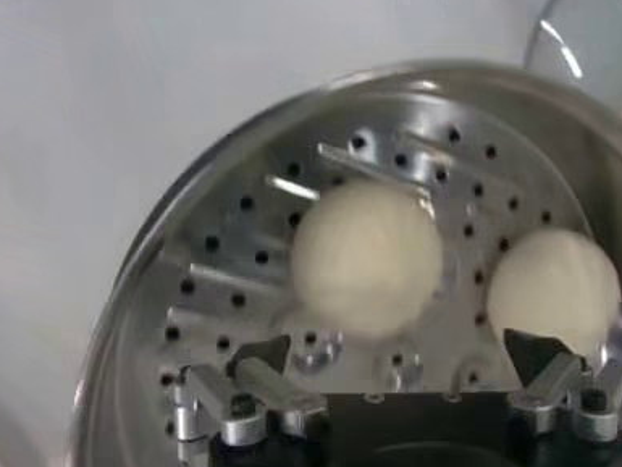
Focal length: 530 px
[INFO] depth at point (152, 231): 19.2 cm
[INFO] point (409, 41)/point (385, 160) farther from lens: point (409, 41)
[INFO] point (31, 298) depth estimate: 38.8 cm
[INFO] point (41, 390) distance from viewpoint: 39.8 cm
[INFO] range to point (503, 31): 43.8 cm
